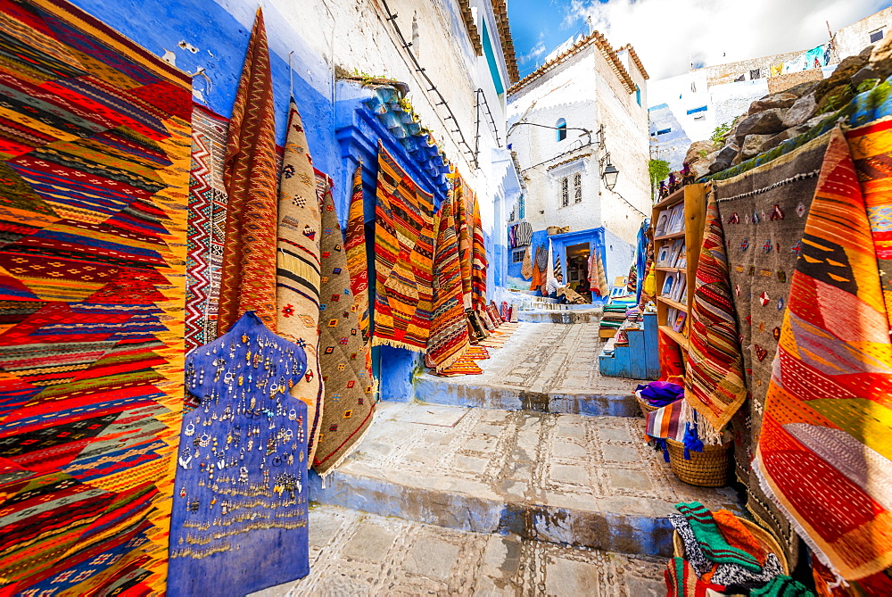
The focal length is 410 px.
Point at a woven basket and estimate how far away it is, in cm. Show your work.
Location: (756, 534)
Edge pixels: (672, 538), (780, 544)
Span in pixels = √((780 - 672)² + (544 - 538)²) = 108 px
True span ≈ 42.7 cm
Depth = focal length × true span / span in pixels = 410 × 42.7 / 108 = 162.1 cm
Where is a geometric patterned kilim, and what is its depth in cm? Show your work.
Location: (205, 227)
Edge pixels: (200, 344), (209, 111)
Span in pixels = √((209 - 200)² + (344 - 111)²) = 233 px
True span ≈ 100.1 cm
Depth = focal length × true span / span in pixels = 410 × 100.1 / 233 = 176.1 cm
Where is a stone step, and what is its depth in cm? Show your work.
Location: (516, 476)
Edge pixels: (313, 476), (738, 501)
Span in pixels = √((738 - 313)² + (501 - 476)²) = 426 px
True span ≈ 238.4 cm
Depth = focal length × true span / span in pixels = 410 × 238.4 / 426 = 229.4 cm
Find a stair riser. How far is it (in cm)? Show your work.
Location: (497, 516)
Edge pixels: (309, 489), (671, 540)
Span in pixels = √((671 - 309)² + (540 - 489)²) = 366 px
True span ≈ 183.1 cm
Depth = focal length × true span / span in pixels = 410 × 183.1 / 366 = 205.1 cm
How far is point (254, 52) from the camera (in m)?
1.982
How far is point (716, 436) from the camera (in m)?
2.015
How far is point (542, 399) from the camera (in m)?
3.315
